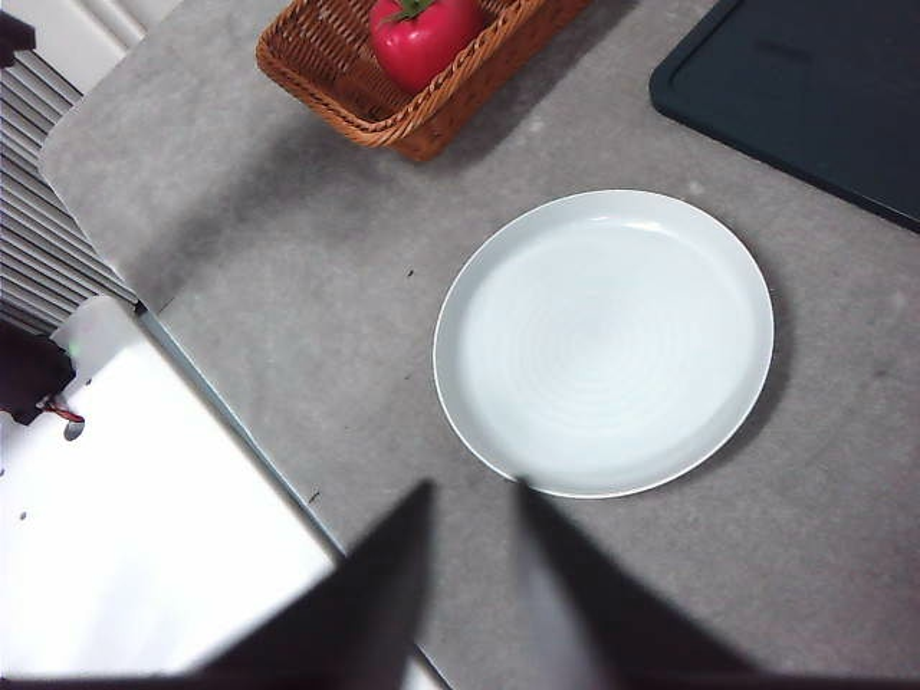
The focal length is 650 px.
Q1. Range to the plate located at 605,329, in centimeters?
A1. 36.9

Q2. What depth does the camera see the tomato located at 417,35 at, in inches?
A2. 17.3

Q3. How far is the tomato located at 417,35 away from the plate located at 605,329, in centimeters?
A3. 24.1

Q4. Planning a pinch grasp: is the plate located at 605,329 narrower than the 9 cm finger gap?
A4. no

